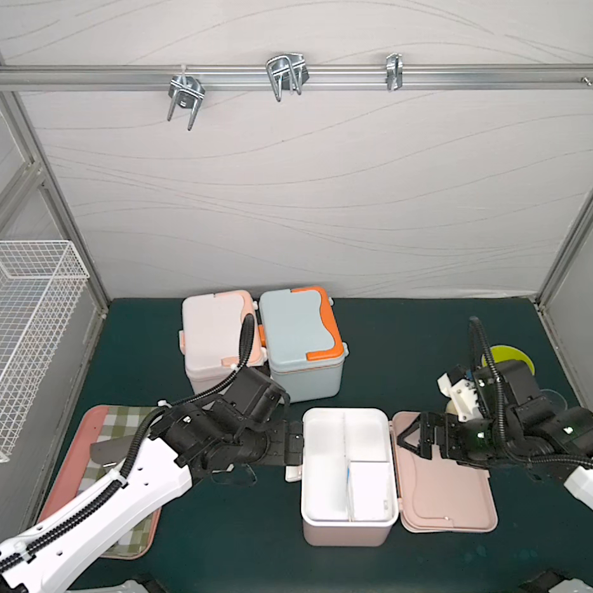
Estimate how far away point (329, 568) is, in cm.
82.6
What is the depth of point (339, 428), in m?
0.883
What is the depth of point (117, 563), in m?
0.841
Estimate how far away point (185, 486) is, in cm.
50.3
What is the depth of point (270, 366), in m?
0.944
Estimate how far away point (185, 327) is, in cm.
98.5
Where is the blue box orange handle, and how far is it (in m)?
(310, 352), 0.933 m
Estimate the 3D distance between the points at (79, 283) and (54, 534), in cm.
49.6
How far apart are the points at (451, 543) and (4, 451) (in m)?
0.734
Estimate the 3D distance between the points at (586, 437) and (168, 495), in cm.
46.1
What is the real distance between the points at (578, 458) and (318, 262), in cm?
81.2
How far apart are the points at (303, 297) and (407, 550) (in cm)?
54.7
